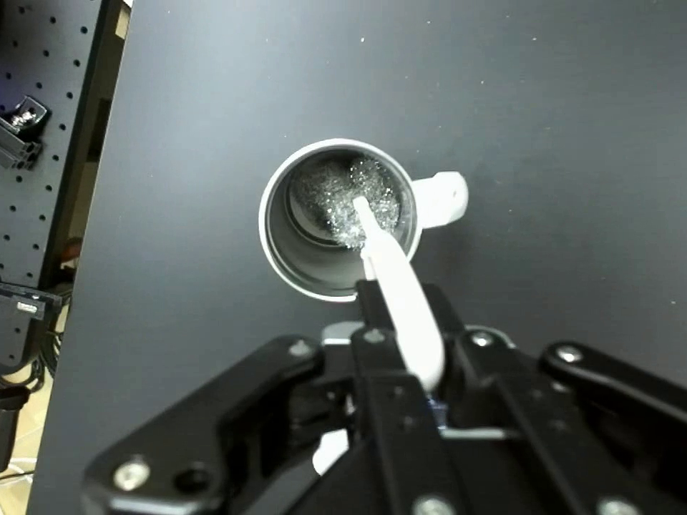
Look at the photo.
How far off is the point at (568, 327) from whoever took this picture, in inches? 21.0 inches.
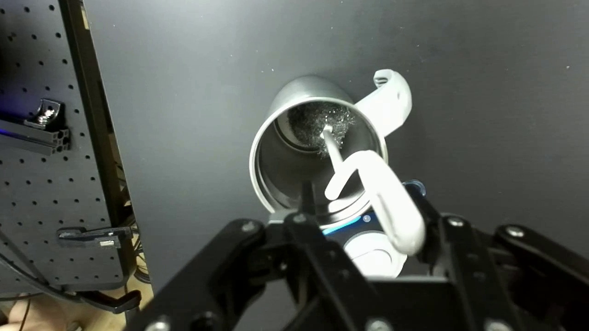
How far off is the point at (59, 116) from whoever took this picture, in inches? 16.8 inches.
